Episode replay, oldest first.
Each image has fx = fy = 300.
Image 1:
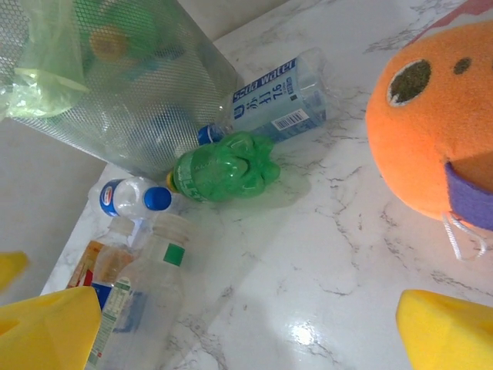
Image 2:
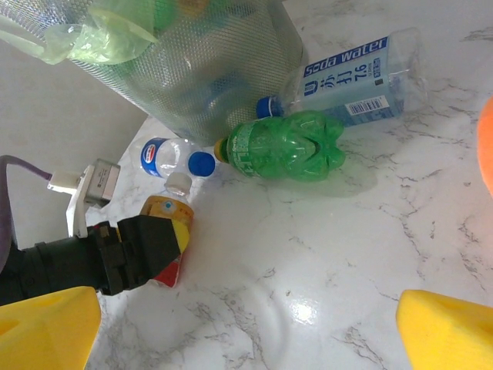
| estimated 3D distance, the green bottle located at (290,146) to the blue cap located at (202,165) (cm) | 14.5 |
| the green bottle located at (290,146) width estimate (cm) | 5.3 |
